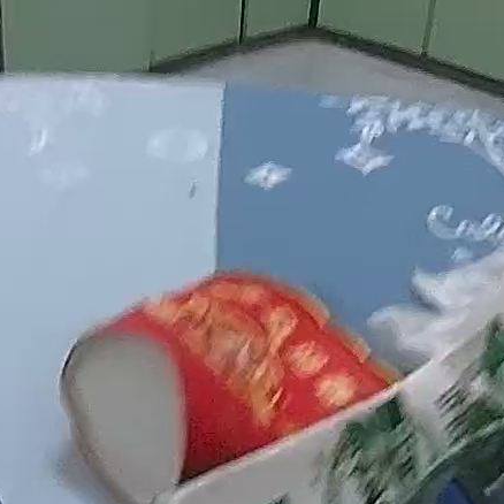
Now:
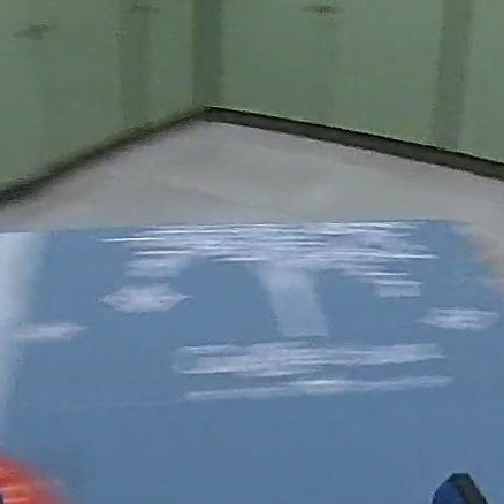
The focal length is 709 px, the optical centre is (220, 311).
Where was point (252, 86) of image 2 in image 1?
[360, 10]
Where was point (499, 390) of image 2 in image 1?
out of view
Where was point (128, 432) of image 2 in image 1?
[375, 282]
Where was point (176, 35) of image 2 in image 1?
out of view
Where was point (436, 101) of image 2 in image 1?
out of view
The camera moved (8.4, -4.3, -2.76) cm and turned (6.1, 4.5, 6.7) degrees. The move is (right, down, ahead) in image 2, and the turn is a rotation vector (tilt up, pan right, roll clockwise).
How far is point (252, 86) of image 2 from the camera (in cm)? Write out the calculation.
Match in image 1: (360, 10)
Lens distortion: too large to triangulate
Depth ≈ 253.4 cm
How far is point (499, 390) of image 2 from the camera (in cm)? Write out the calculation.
Match in image 1: out of view, so can't triangulate
Depth ≈ 34.9 cm
